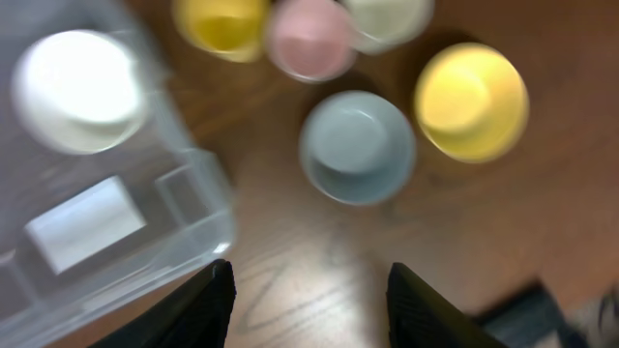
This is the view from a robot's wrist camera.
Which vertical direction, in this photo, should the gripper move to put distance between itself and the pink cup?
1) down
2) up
1)
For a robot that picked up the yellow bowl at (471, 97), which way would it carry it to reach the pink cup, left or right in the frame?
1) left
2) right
1)
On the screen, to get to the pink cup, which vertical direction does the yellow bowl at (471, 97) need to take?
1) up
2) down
1)
